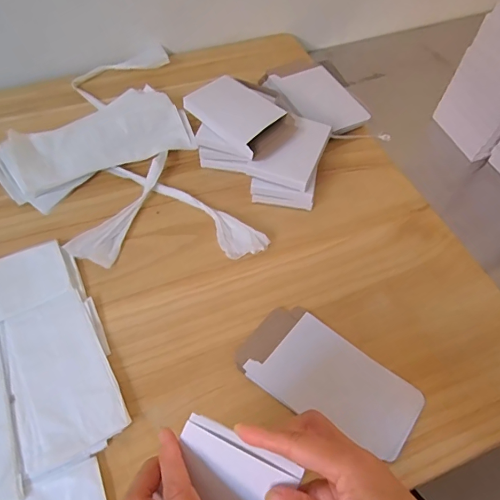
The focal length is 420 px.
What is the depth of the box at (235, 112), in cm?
58.0
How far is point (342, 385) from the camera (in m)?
0.454
